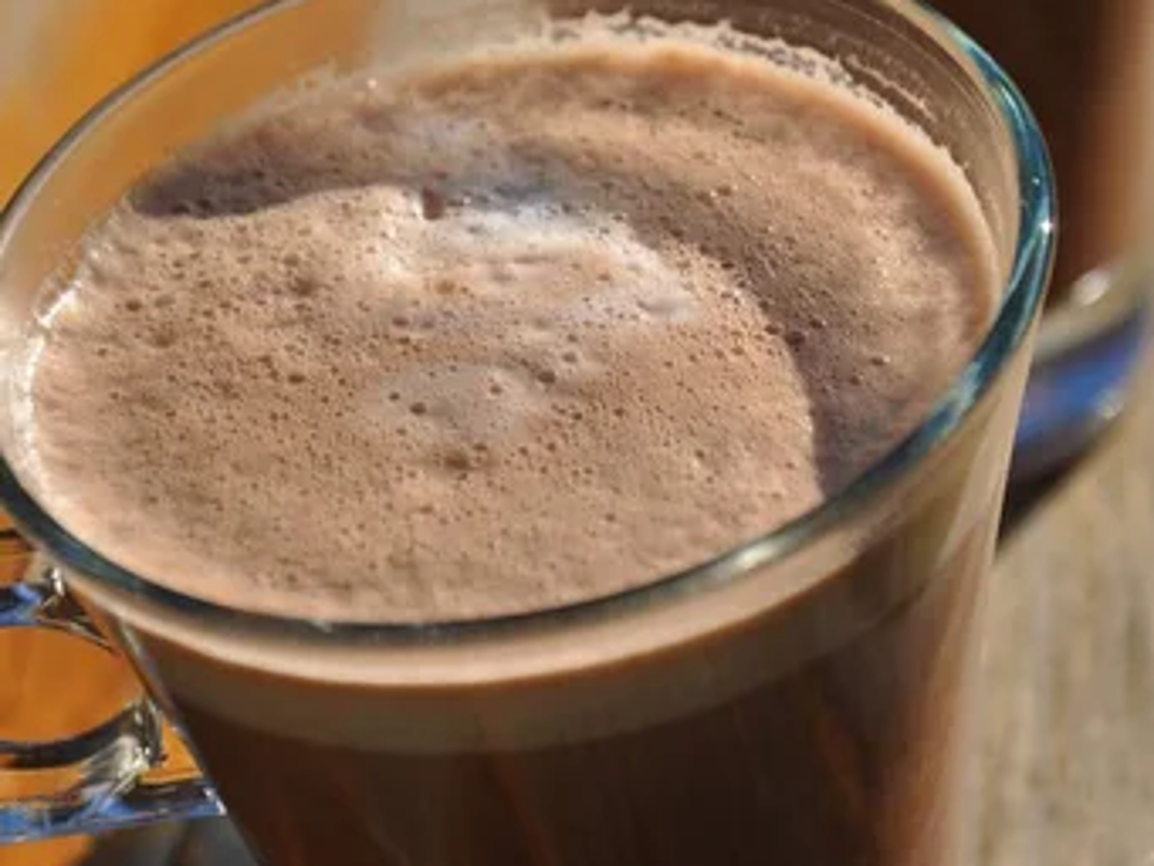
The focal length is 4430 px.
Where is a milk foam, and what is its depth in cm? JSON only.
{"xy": [502, 329], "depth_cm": 33.9}
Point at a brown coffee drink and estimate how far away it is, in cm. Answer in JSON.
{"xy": [502, 478], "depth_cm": 32.6}
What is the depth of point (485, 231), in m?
0.348
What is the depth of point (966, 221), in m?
0.343
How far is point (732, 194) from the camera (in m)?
0.348
